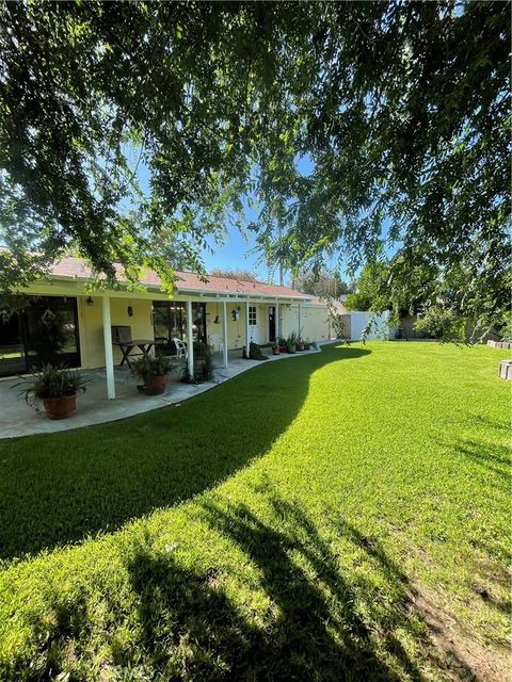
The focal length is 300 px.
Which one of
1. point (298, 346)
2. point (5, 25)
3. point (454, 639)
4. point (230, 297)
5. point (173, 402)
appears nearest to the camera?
point (454, 639)

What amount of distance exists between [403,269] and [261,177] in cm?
132

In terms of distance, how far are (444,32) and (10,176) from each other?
3260mm

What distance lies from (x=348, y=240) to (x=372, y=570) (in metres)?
2.51

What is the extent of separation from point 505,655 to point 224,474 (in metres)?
2.63

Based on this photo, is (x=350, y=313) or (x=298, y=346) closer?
(x=298, y=346)

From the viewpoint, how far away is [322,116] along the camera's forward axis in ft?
6.94

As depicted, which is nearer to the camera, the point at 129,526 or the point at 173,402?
the point at 129,526

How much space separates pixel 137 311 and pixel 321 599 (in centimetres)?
1045

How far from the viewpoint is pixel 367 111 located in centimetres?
204

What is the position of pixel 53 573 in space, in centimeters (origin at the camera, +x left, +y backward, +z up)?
(148, -220, -171)

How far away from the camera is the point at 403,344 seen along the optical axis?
707 inches

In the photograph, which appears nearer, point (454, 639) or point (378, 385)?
point (454, 639)

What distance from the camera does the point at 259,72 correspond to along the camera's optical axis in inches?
81.3

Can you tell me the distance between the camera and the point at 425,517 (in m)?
2.88

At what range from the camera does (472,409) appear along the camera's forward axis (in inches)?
238

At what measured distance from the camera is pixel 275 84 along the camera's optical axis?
2180 mm

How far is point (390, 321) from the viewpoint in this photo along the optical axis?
2658mm

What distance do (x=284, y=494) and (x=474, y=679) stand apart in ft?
5.98

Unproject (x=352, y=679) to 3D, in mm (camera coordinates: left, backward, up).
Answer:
(-515, -1606, -1807)

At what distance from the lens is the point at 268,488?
3326 millimetres

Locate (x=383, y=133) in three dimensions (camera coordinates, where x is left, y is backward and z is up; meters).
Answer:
(-0.85, -2.00, 1.38)

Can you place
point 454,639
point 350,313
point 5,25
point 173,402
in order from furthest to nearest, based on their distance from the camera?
point 350,313 > point 173,402 > point 5,25 > point 454,639
